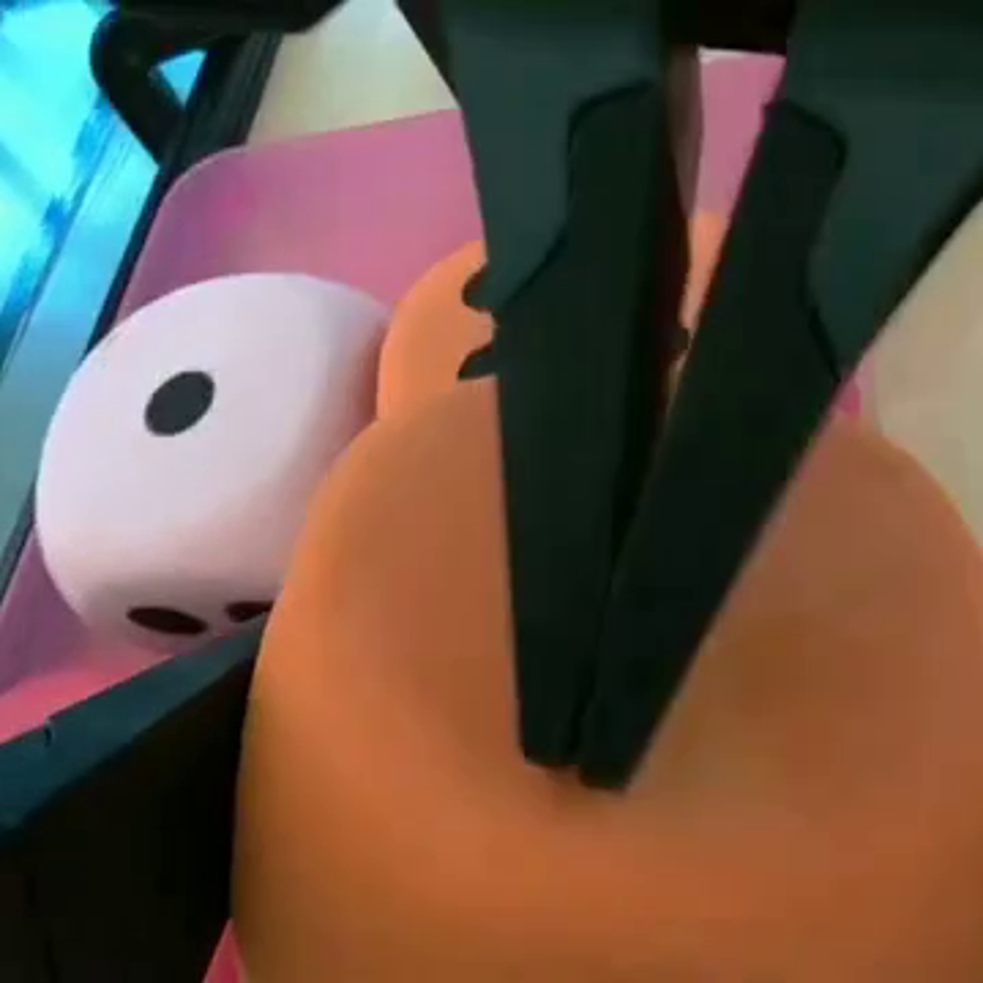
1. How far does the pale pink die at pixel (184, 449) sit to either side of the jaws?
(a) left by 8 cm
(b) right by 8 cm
(a)
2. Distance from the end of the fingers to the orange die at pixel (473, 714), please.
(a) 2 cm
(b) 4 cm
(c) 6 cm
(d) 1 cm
(b)
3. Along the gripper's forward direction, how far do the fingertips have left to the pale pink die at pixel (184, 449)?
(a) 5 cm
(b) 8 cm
(b)
